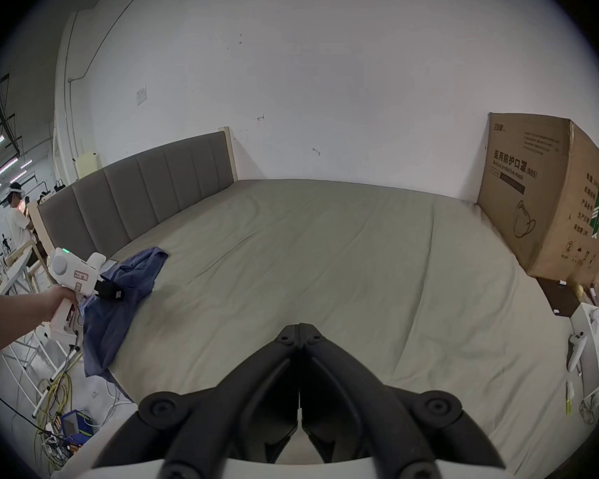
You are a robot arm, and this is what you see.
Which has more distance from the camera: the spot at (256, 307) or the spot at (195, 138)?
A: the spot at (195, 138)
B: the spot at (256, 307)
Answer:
A
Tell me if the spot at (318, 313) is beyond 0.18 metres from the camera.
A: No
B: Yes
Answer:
B
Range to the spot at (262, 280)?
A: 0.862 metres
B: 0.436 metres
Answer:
B
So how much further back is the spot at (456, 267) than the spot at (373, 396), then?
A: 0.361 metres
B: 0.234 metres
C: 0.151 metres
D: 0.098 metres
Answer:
A
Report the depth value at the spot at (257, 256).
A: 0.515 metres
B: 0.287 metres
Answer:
A
